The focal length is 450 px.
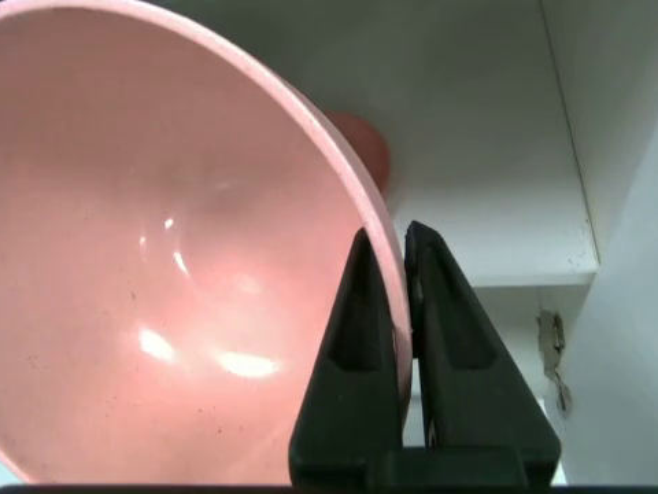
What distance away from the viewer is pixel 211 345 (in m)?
0.166

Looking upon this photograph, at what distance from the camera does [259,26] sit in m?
0.517

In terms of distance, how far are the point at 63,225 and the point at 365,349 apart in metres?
0.123

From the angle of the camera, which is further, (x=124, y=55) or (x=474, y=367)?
(x=124, y=55)

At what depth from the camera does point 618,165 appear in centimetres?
20.6

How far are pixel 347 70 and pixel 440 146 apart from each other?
0.470 feet

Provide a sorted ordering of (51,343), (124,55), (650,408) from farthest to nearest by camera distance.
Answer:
(650,408)
(51,343)
(124,55)

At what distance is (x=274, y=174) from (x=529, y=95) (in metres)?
0.287

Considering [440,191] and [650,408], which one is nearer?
[650,408]

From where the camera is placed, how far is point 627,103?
18.9 cm

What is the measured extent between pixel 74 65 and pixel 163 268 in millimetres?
75

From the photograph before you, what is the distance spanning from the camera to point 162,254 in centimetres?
16.8

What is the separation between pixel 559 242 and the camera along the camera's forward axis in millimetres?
277

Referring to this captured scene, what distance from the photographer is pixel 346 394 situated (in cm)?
7.2

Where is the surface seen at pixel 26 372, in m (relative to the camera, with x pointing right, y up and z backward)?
(-0.096, -0.040, -0.149)

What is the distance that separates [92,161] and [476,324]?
0.427 ft

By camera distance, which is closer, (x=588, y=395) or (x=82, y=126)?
(x=82, y=126)

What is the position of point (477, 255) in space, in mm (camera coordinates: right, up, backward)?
(102, -6, -294)

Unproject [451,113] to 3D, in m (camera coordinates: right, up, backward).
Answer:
(0.103, 0.111, -0.363)

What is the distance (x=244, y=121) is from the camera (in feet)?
0.436

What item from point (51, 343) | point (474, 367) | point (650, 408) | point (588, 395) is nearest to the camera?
point (474, 367)

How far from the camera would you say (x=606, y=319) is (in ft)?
0.817

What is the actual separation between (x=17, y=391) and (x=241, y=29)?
479mm
